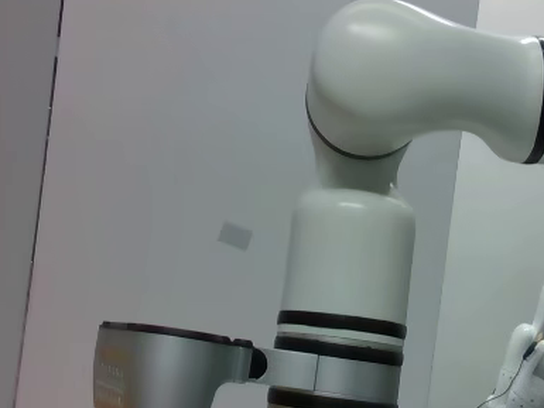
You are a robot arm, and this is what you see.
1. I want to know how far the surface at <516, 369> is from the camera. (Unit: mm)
2065
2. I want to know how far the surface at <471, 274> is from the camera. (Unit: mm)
2629
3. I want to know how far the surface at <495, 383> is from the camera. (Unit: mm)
2603
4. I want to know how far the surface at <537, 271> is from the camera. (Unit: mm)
2601
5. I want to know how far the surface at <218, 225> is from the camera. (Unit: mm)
833
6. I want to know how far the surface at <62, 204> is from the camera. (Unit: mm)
860
